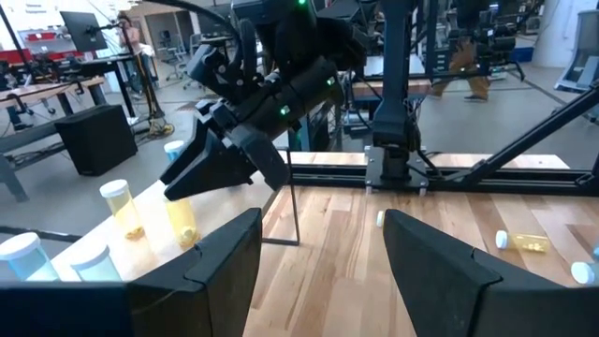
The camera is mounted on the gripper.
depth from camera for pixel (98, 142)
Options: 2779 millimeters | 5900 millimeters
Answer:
2779 millimeters
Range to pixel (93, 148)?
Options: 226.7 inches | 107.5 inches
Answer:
107.5 inches
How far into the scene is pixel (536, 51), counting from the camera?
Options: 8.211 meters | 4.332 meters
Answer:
4.332 meters
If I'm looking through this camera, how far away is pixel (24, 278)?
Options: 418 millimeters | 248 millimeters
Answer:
248 millimeters
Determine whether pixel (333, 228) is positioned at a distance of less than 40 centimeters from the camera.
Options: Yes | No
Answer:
No
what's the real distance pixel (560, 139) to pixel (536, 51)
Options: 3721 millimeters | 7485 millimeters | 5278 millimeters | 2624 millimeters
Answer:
2624 millimeters
